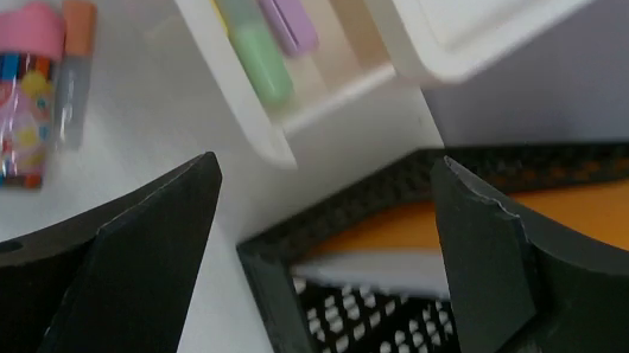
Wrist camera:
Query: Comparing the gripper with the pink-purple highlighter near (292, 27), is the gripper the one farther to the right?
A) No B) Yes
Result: B
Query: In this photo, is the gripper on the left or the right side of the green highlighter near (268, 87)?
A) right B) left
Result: A
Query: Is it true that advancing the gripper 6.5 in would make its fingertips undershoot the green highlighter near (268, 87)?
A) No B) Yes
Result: A
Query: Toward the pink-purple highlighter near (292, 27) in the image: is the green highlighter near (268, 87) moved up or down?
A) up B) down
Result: A
